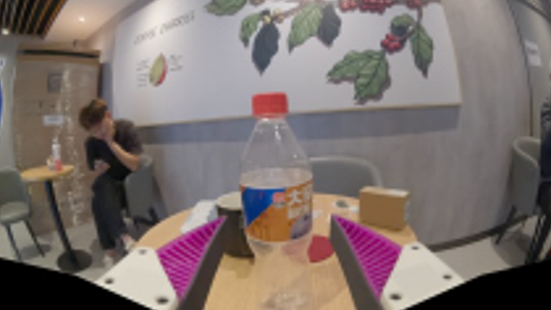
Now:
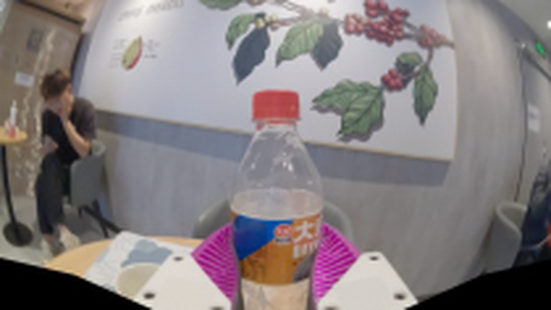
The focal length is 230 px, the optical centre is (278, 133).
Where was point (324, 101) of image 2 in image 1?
[336, 73]
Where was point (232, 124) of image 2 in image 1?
hidden
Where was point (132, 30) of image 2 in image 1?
[151, 50]
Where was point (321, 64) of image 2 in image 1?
[327, 42]
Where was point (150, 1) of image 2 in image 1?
[161, 20]
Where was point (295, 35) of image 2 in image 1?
[299, 23]
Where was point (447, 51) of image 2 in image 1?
[434, 6]
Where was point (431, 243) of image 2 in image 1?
[458, 183]
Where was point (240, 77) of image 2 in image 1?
[261, 68]
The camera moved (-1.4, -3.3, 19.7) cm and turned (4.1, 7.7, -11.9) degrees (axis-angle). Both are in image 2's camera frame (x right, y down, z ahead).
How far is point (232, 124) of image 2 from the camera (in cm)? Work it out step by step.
Same point in image 1: hidden, so can't triangulate
Depth ≈ 123.1 cm
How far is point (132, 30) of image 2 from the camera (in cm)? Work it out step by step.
Same point in image 1: (151, 50)
Lens distortion: too large to triangulate
Depth ≈ 141.5 cm
